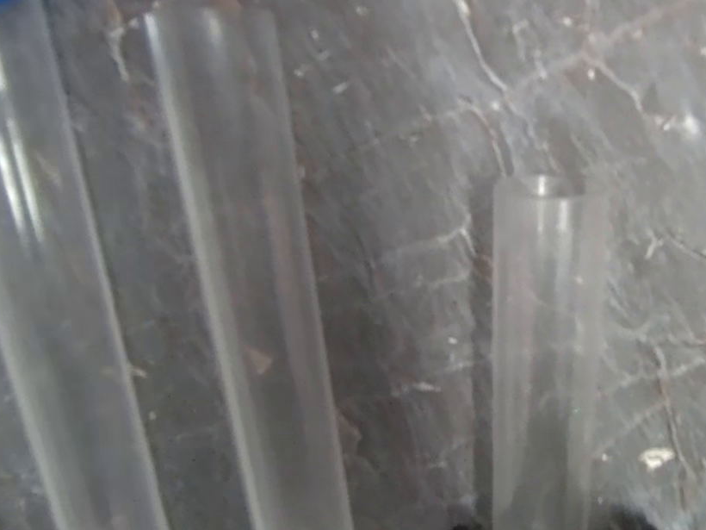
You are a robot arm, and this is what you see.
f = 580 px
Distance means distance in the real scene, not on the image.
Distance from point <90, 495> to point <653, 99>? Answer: 118 mm
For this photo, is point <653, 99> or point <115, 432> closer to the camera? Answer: point <653, 99>
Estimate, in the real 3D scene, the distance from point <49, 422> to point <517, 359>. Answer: 85 mm
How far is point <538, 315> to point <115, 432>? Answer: 78 mm
